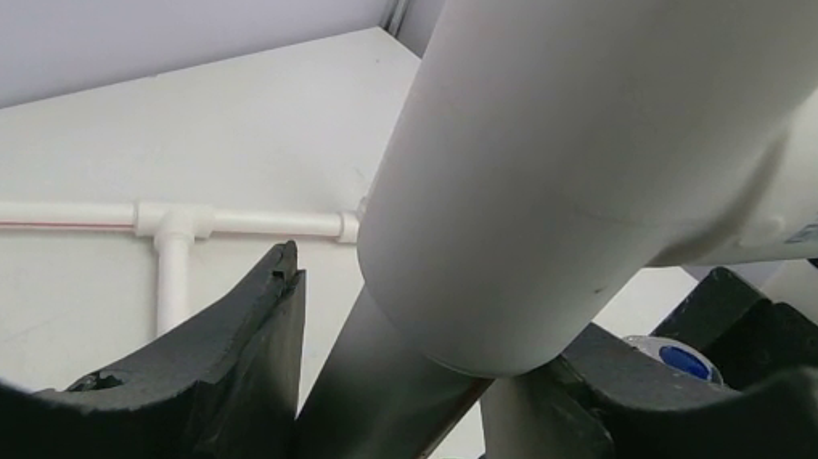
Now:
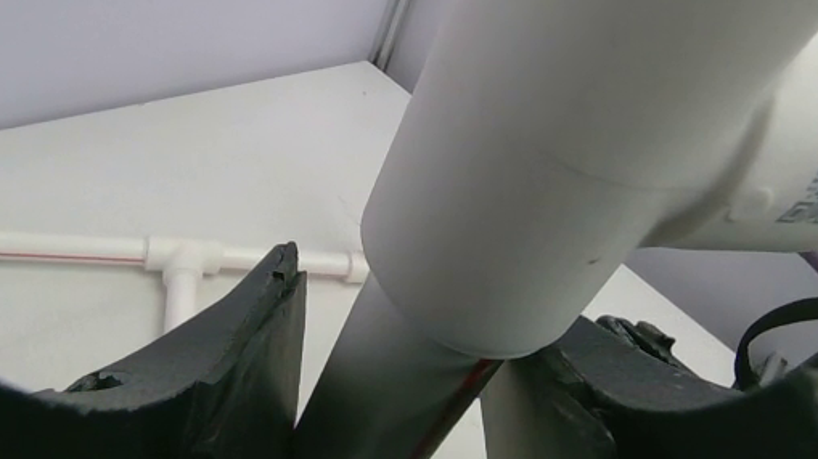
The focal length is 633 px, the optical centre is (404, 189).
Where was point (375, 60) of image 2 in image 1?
[387, 25]
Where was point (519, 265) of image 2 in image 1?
moved
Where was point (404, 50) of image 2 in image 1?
[416, 17]
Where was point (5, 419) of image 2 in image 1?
on the gripper
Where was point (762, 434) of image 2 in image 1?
on the gripper
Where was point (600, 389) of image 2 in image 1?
on the gripper
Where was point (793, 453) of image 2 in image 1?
on the gripper
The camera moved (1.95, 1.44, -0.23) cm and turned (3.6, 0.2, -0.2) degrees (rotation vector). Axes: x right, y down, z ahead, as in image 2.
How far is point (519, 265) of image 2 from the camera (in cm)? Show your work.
In image 1: it moved, so can't triangulate
Estimated depth ≈ 7.4 cm
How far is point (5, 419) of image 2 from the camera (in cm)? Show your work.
In image 1: it moves with the camera, so can't triangulate
Estimated depth ≈ 4.0 cm
